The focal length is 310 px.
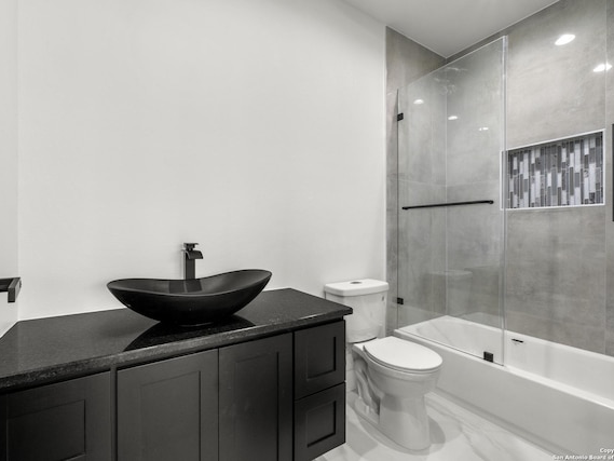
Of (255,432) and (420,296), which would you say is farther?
(420,296)

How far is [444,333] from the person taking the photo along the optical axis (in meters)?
2.36

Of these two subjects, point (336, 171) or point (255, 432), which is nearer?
point (255, 432)

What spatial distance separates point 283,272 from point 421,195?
1322 millimetres

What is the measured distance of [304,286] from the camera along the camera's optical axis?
1980mm

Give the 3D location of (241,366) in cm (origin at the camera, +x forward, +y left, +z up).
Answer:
(116, 25, -51)

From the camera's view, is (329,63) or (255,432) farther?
(329,63)

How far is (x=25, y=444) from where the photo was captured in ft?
2.67

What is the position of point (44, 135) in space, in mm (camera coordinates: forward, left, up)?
(1239, 1070, 387)

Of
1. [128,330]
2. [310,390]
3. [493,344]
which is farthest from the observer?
[493,344]

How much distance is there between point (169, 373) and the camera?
102 centimetres

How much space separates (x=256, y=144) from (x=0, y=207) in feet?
3.72

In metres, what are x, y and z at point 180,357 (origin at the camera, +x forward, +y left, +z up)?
(1.05, 0.43, -0.43)

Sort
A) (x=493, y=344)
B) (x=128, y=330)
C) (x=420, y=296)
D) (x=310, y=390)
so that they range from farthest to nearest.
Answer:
(x=420, y=296)
(x=493, y=344)
(x=310, y=390)
(x=128, y=330)

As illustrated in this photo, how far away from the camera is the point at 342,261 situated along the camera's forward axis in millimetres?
2159

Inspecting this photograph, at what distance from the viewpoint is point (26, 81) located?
3.94ft

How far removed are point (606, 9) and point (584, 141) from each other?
2.55ft

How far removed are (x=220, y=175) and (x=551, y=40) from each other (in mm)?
2451

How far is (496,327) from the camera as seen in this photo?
2.11m

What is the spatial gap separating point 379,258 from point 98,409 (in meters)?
1.90

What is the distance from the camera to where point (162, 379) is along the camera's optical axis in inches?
39.8

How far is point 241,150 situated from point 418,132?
1487mm

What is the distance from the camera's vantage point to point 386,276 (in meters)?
2.42
